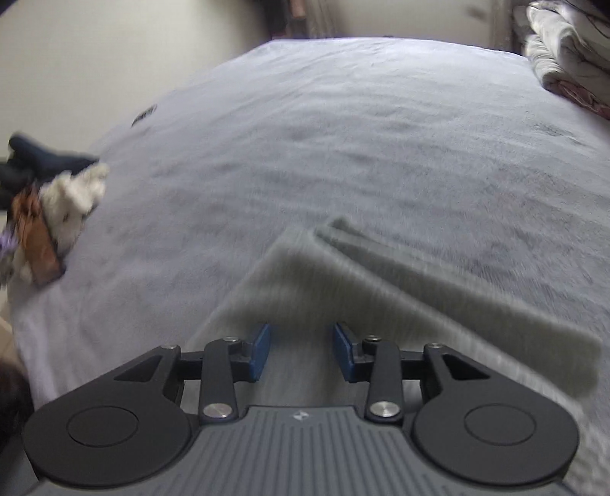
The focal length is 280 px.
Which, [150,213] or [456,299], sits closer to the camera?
[456,299]

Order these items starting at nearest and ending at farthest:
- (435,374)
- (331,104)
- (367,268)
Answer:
(435,374), (367,268), (331,104)

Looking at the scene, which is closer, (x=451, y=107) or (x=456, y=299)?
(x=456, y=299)

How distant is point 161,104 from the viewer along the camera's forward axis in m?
0.89

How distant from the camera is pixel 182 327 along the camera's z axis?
0.22 m

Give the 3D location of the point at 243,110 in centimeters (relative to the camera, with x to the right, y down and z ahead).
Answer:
(-12.5, -31.8, 54.3)

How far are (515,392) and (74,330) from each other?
1.202ft

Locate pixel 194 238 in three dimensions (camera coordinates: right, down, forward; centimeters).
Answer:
(-11.3, -2.2, 28.7)

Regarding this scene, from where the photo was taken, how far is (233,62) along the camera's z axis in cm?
114.5

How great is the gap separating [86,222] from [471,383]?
21.56 inches

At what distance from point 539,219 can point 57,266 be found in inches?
24.18

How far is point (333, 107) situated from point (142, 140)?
50.1cm

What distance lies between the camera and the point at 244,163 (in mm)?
370

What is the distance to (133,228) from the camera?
0.33m

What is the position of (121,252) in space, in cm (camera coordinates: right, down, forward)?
(-22.6, -0.8, 30.7)

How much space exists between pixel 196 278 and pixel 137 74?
189.7 centimetres

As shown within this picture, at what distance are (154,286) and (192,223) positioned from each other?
3.46 inches

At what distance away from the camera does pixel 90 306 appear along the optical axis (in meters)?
0.26

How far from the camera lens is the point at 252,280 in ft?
0.62

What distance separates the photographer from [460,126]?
34.1 centimetres

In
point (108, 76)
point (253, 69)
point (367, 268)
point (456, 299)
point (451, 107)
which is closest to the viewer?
point (456, 299)

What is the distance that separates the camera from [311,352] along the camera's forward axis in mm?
138
